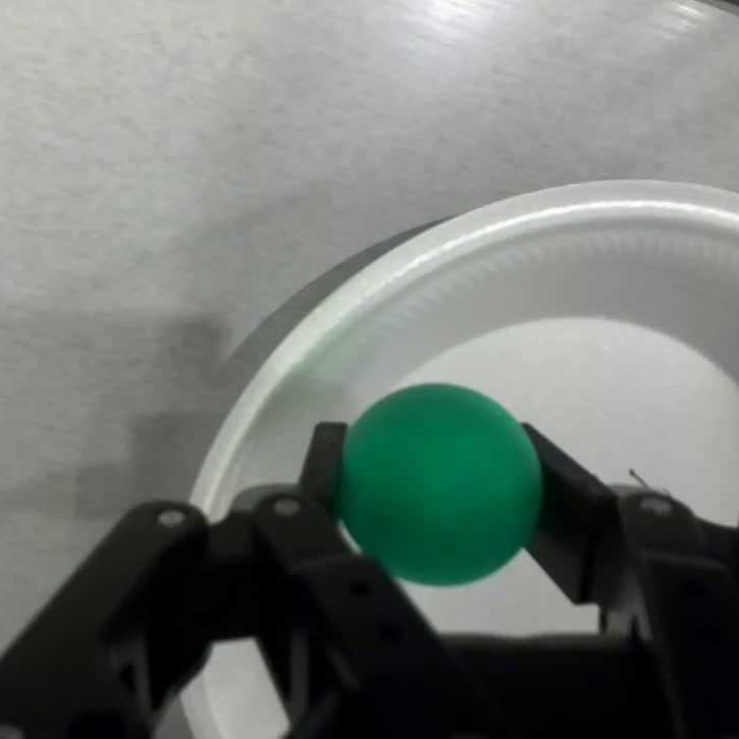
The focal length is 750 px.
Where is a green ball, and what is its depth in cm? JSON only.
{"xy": [437, 499], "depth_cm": 15.1}
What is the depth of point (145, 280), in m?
0.200
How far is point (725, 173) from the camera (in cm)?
21.1
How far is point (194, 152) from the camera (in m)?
0.193
